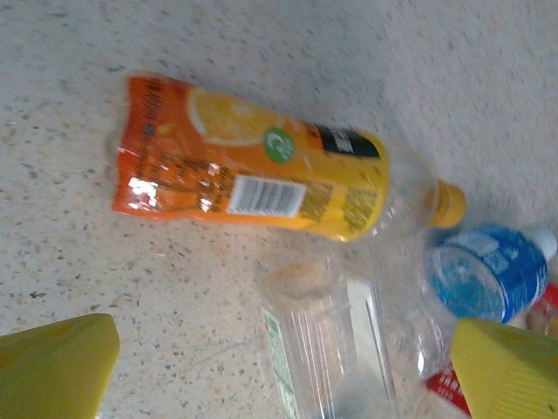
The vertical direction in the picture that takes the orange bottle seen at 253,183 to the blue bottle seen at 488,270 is down.
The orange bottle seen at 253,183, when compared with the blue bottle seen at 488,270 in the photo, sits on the left.
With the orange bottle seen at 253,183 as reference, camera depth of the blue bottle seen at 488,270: farther.
